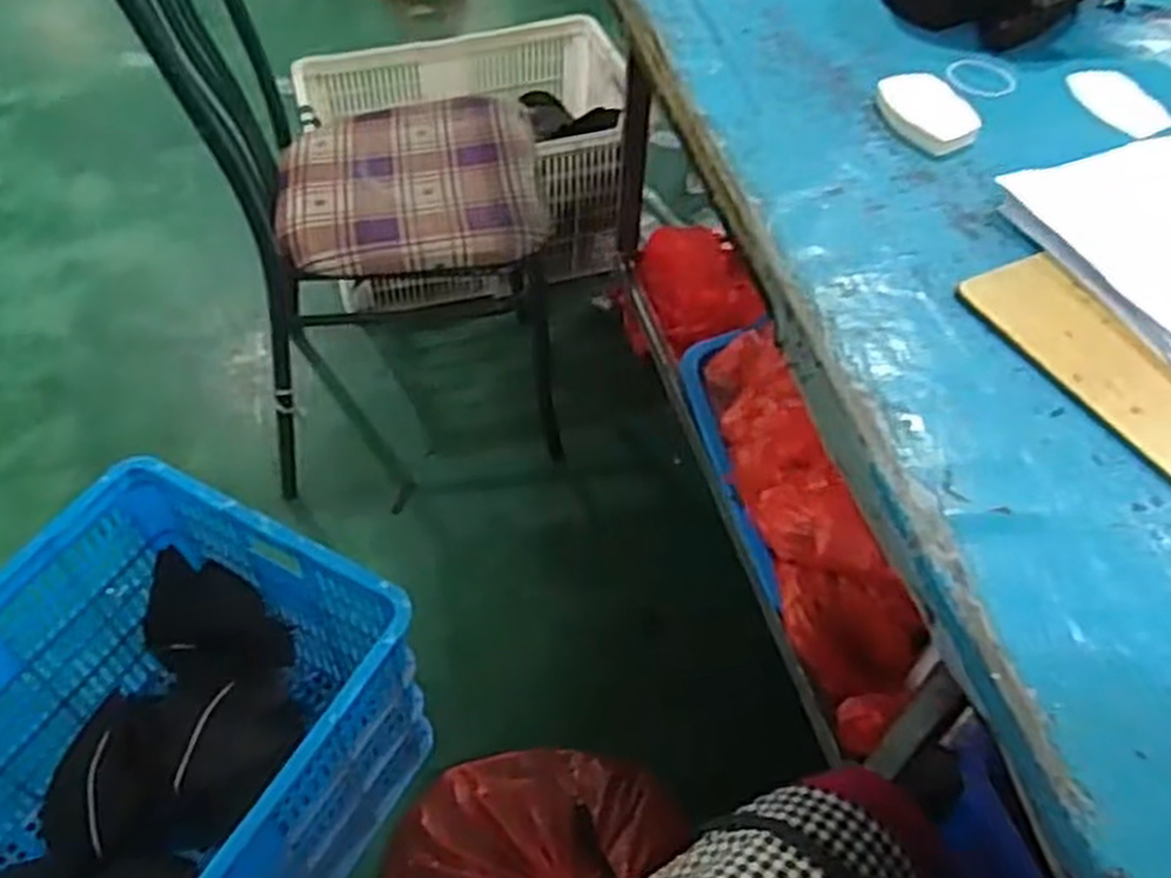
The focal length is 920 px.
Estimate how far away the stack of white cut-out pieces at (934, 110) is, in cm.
76.0
